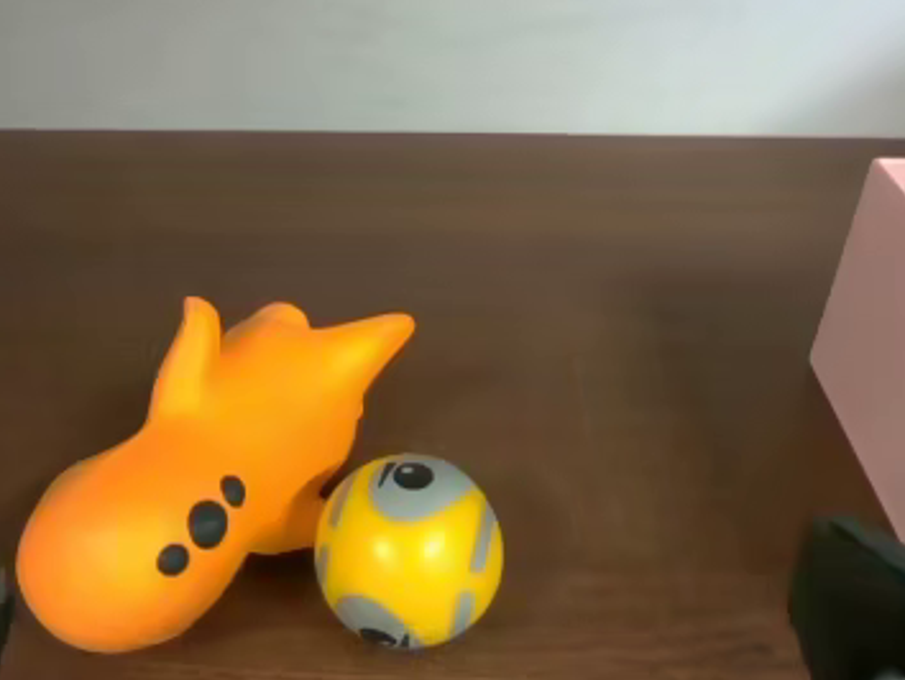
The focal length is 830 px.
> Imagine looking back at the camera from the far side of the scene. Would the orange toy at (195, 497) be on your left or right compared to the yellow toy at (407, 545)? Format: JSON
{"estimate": "right"}
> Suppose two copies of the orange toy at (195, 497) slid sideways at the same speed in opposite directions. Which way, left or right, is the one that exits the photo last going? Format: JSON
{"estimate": "right"}
